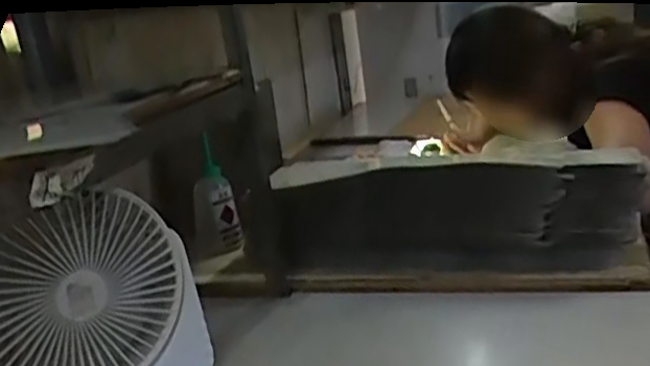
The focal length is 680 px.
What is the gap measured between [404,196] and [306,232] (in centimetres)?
13.6

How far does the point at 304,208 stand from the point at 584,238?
31.9cm

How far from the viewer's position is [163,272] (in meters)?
0.56

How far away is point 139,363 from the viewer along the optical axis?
54.0 centimetres

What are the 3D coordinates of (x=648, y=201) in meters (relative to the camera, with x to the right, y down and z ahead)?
(0.357, 0.020, 0.751)

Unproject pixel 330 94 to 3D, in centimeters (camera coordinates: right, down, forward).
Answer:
(1.5, -22.6, 174.0)

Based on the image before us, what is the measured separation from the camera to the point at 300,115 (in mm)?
1582

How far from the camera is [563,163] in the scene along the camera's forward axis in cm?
73.0

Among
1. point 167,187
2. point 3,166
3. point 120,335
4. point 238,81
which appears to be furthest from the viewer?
point 167,187

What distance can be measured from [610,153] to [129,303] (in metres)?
0.51

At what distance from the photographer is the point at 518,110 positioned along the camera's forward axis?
41.25 inches

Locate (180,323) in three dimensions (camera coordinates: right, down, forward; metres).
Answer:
(-0.120, 0.116, 0.564)

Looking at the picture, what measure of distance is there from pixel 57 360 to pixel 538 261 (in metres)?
0.48

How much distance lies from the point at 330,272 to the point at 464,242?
0.17 m

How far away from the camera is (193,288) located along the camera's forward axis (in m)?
0.56

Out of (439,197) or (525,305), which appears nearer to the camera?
(525,305)

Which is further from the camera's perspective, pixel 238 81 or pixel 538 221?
pixel 538 221

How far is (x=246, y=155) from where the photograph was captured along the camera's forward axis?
71.9 cm

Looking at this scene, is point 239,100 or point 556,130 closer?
point 239,100

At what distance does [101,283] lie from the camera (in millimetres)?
513

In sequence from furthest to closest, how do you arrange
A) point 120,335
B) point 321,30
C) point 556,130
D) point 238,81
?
1. point 321,30
2. point 556,130
3. point 238,81
4. point 120,335

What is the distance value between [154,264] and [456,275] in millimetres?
340

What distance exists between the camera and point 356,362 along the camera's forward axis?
63.1cm
